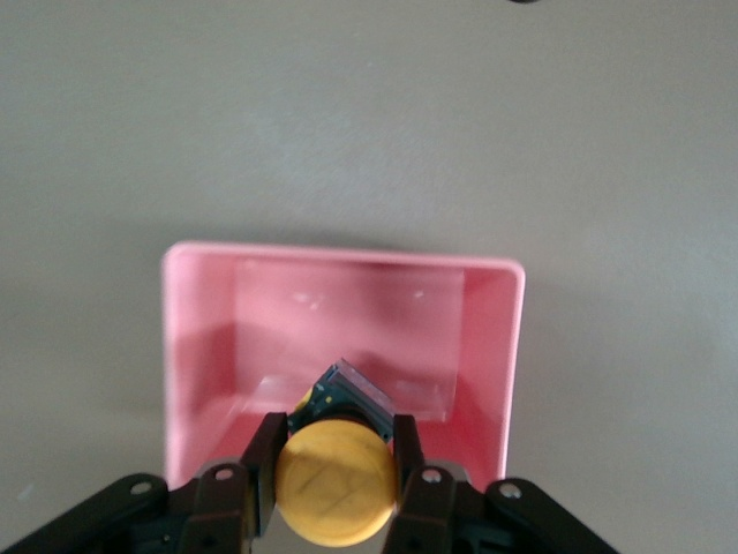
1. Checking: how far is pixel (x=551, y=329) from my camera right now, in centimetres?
Somewhere near 25.2cm.
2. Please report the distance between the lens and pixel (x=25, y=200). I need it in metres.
About 0.238m from the camera.
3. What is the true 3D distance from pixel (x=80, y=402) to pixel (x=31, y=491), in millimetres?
I'd say 63mm.
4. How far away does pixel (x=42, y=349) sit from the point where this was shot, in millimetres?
Its depth is about 249mm.
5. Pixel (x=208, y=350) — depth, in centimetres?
That's 21.1cm.
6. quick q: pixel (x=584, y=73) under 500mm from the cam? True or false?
True.
